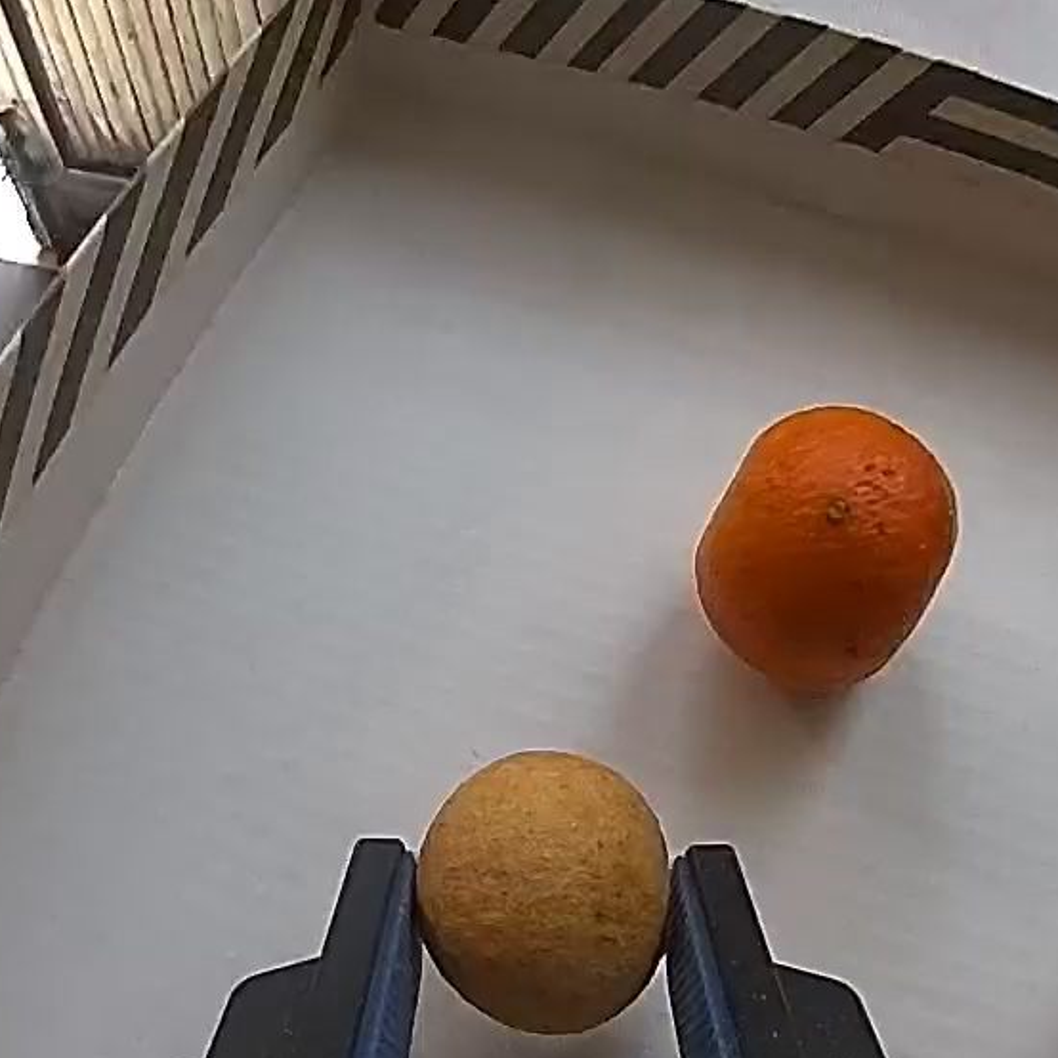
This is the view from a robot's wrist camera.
The tan round fruit at (547, 860) has a width of 2.4 cm.
Between the tray at (344, 472) and the tan round fruit at (547, 860), the one more in the foreground is the tan round fruit.
